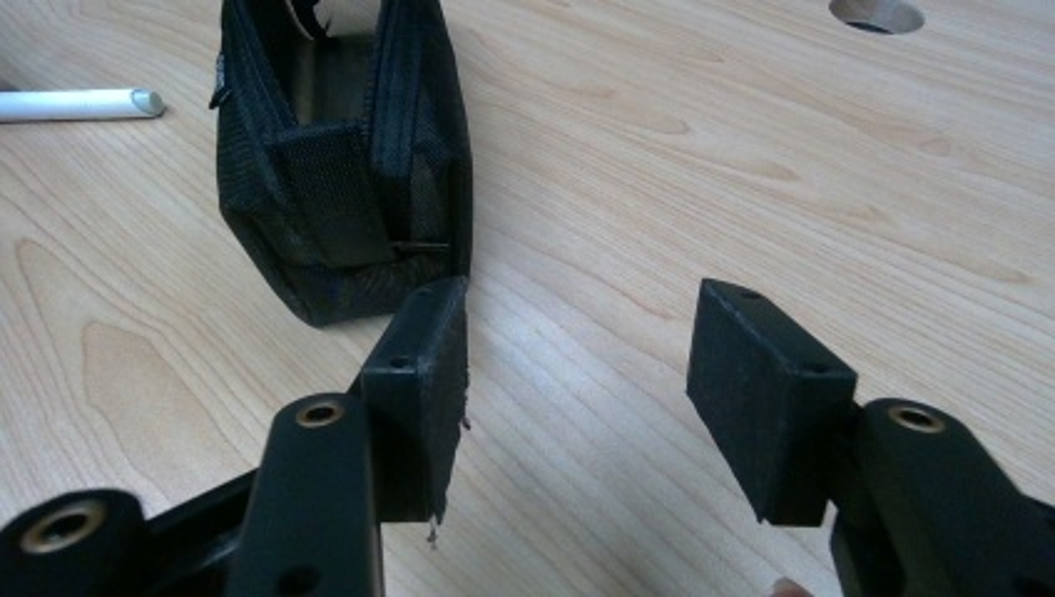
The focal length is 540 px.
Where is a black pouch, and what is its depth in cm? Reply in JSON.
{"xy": [347, 160], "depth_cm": 11.2}
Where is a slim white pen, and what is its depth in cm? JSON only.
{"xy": [93, 105], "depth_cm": 24.8}
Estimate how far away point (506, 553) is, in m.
0.14
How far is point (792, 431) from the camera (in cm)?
7.3
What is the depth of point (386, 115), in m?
0.14
